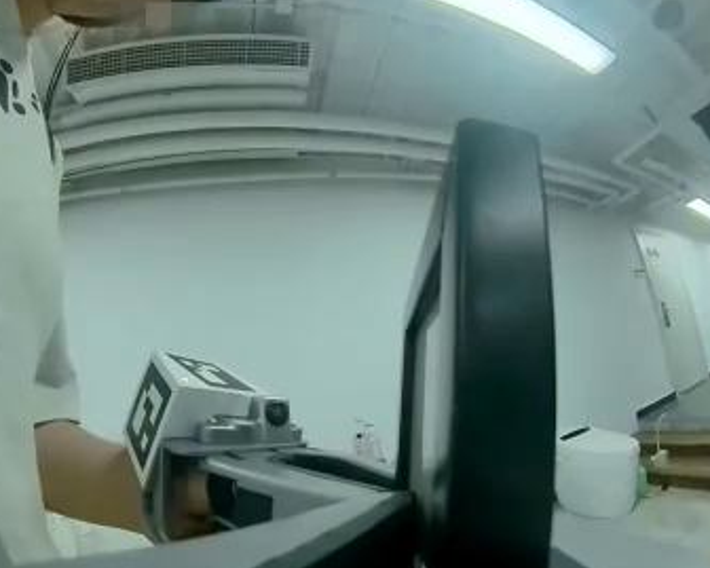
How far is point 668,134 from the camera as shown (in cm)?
200.4

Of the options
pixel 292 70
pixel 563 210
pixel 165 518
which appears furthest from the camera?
pixel 563 210

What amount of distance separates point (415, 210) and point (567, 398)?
1.818 m

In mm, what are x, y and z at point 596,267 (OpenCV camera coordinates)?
(2276, -250, 2533)

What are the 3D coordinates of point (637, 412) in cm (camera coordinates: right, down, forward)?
(255.1, 109.8, 203.4)

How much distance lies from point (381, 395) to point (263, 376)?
665 mm

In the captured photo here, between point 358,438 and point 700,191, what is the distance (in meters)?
4.661

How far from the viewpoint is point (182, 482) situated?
13.9 cm

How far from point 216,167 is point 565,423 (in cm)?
300.5

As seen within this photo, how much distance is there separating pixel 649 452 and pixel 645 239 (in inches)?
106.11

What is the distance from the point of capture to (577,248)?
100.40 inches

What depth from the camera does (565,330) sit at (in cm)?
215.6

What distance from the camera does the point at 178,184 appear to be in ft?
6.313

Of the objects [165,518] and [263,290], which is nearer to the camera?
[165,518]

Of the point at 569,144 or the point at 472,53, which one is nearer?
the point at 472,53

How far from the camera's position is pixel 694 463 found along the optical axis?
1.134 metres

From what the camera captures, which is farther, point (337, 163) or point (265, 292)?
point (337, 163)

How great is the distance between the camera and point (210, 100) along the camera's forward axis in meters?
1.636

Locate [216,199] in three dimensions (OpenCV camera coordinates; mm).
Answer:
(-873, -542, 2024)

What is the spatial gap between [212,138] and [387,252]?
49.06 inches

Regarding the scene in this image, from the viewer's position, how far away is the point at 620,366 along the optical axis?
7.119ft

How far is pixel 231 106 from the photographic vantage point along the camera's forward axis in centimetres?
170.6

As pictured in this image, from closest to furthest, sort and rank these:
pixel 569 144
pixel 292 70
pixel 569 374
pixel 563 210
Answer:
pixel 292 70 → pixel 569 374 → pixel 569 144 → pixel 563 210
